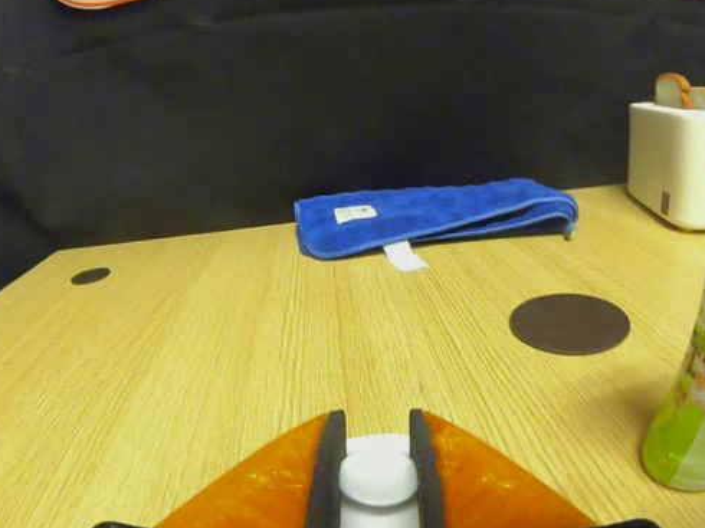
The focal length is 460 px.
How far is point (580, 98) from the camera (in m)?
0.586
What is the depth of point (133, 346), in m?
0.351
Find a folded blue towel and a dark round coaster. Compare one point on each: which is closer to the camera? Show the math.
Folded blue towel: pixel (436, 215), depth: about 56.9 cm
Dark round coaster: pixel (569, 324), depth: about 33.2 cm
Depths: 33.2 < 56.9
Closer: dark round coaster
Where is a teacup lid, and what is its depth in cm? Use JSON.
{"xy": [380, 481], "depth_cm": 10.7}
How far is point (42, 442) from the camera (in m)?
0.216
